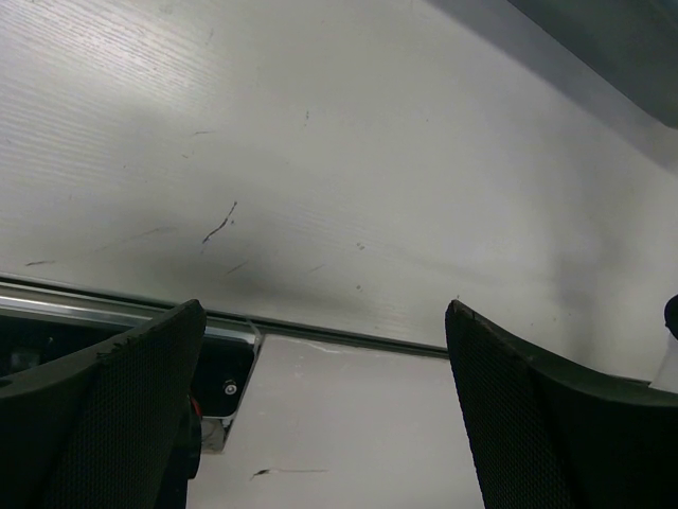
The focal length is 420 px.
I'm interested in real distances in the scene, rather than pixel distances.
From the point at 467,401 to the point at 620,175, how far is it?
1.601 feet

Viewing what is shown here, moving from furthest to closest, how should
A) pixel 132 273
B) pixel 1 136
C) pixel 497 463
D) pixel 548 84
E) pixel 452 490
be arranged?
pixel 452 490, pixel 548 84, pixel 132 273, pixel 1 136, pixel 497 463

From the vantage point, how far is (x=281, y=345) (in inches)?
14.51

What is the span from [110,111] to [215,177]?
0.252 feet

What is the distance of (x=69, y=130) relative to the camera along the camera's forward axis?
25.8 cm

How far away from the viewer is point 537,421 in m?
0.078

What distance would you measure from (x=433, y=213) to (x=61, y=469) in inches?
14.10

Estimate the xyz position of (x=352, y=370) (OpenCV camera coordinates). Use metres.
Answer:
(0.013, 0.111, 0.411)

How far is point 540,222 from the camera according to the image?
17.94 inches

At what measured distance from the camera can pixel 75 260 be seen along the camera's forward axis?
28.3 cm

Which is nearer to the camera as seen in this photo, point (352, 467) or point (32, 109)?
point (32, 109)

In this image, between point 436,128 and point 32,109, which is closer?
point 32,109

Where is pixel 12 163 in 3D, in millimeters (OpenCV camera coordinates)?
(-200, -58, 252)

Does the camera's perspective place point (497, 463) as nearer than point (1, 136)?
Yes

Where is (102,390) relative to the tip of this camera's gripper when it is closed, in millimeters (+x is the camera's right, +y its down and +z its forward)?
(-43, 11, -65)

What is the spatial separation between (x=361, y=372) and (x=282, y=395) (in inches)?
3.24

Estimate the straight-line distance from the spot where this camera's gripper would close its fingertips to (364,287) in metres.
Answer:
0.243

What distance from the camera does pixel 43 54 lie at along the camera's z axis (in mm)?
241

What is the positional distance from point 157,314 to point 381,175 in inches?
8.37

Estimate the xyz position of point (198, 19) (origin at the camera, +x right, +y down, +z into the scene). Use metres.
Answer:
(-0.091, -0.154, 0.266)

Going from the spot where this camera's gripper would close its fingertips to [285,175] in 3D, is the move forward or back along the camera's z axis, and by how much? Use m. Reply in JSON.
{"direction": "forward", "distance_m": 0.174}

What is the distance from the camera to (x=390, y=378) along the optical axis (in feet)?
1.428

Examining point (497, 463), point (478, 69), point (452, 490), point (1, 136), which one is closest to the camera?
point (497, 463)

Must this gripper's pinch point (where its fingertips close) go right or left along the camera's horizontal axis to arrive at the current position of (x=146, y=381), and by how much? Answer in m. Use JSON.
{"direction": "left", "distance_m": 0.042}

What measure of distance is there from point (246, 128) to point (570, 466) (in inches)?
11.24

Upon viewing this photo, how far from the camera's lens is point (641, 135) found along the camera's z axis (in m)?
0.476

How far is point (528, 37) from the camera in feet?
1.216
